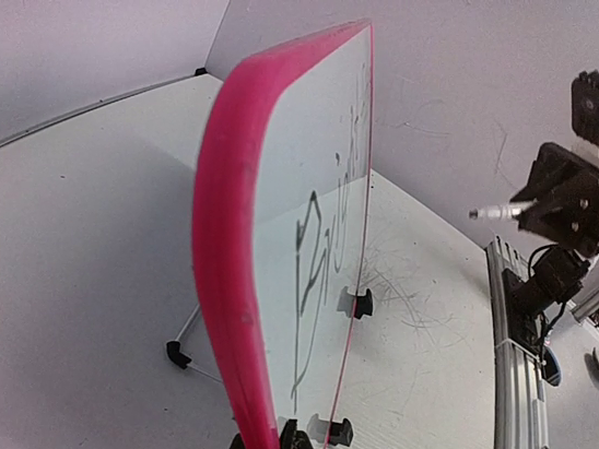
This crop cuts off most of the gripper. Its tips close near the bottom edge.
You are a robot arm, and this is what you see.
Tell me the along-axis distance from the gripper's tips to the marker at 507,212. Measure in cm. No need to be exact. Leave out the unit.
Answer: 16
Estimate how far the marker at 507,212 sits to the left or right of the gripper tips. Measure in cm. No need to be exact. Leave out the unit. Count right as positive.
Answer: 17
